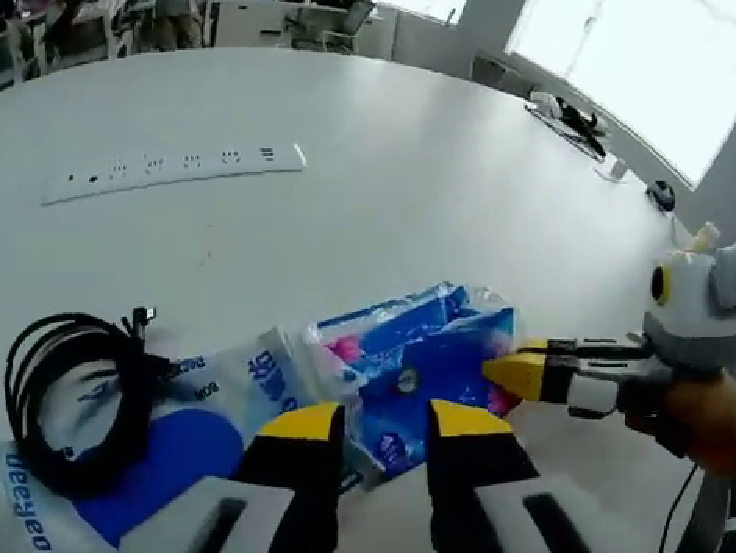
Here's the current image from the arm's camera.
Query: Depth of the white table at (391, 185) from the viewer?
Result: The white table at (391, 185) sits about 35.7 cm away.
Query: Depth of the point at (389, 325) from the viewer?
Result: The point at (389, 325) sits about 21.4 cm away.
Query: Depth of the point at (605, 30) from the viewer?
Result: The point at (605, 30) sits about 129.9 cm away.
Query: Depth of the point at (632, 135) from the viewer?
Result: The point at (632, 135) sits about 141.2 cm away.
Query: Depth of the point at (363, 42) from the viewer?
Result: The point at (363, 42) sits about 267.6 cm away.
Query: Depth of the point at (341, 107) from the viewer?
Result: The point at (341, 107) sits about 48.2 cm away.
